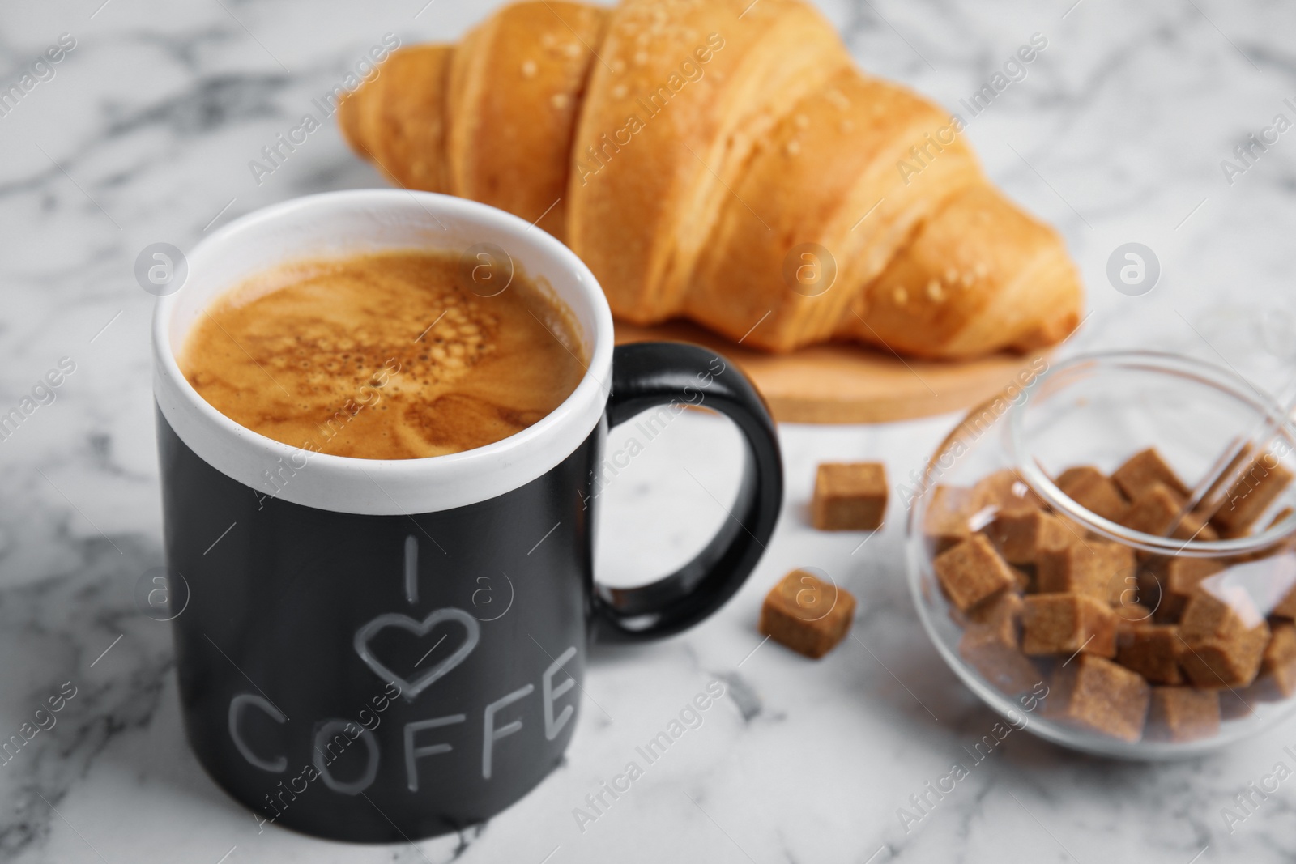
From this vantage point, how far off is the wooden serving board? (Unit: cm)
Answer:
48.8
Let me know the depth of the black mug. (Unit: cm)
Answer:
32.9
How far away does the brown sugar cube located at 1099,697 sit from the point where this was shot? (Unit: cm)
Answer:
39.1
I wonder if the white mug rim is further away from the camera than the mug handle. Return a boolean.
Answer:
False
From the camera, how far is the coffee crema foam? (Unit: cm)
Answer:
35.1
